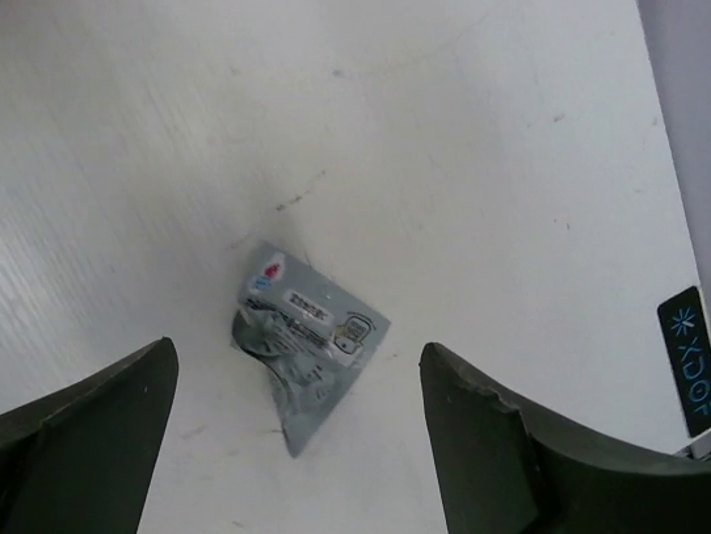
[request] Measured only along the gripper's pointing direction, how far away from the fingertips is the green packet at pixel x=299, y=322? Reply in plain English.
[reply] Moving straight along its axis, the tool tip reaches the level of the green packet at pixel x=299, y=322 after 3.3 in.
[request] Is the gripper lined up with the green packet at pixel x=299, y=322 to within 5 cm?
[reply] No.
